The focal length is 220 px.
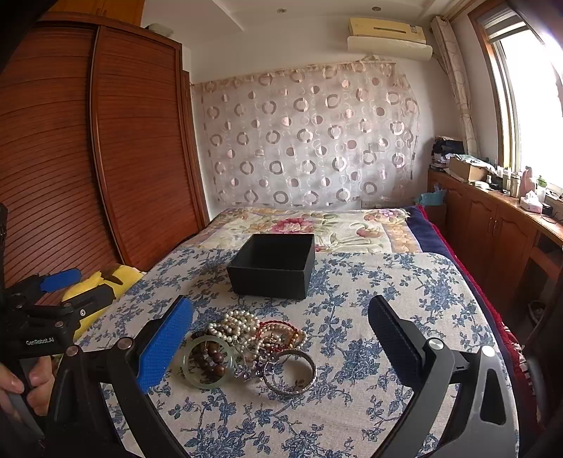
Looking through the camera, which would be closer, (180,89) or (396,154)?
(180,89)

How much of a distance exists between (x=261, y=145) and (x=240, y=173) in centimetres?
38.6

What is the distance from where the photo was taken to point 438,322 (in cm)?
23.3

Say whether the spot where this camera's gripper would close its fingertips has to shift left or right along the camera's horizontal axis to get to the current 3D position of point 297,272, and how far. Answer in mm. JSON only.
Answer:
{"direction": "right", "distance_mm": 23}

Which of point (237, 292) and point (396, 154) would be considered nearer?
point (237, 292)

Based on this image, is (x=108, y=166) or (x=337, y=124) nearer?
(x=108, y=166)

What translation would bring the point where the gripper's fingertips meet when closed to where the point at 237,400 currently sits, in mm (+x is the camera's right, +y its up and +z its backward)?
(-48, -143, -57)

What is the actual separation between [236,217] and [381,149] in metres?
1.52

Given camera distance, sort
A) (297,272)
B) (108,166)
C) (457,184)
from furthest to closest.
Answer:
(457,184) → (108,166) → (297,272)

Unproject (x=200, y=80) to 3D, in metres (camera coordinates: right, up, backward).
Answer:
(-0.920, 1.799, -1.883)

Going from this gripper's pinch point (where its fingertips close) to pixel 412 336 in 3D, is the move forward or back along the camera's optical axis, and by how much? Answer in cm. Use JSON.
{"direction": "back", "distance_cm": 6.3}

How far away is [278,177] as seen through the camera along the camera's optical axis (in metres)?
2.20

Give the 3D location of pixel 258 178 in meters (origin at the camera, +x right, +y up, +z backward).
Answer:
(-0.231, 0.632, -2.250)

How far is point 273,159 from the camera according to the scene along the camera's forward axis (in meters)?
2.13

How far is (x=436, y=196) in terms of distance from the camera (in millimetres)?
1500

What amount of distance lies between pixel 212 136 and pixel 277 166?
822 millimetres

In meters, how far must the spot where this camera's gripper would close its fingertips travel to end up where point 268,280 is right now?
0.20

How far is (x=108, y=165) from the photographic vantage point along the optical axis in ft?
2.34

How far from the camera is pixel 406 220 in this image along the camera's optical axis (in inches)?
48.42

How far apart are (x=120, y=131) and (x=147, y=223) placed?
0.51 m

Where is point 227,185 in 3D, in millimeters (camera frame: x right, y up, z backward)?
(-593, 592, -2346)

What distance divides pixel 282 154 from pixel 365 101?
3.319 ft

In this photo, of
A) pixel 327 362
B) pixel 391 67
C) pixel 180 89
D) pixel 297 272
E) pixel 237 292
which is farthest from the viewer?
pixel 391 67

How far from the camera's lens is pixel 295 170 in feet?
7.00

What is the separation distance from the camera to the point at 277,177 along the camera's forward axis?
2.21 meters

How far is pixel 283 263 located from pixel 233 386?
0.860 feet

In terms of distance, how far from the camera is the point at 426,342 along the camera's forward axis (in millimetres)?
61
